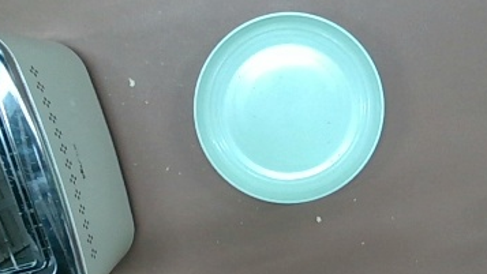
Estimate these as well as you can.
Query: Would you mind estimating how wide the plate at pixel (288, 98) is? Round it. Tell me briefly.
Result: Around 20 centimeters, I'd say.
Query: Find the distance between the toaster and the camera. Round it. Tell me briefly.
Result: The camera is 39 centimeters from the toaster.
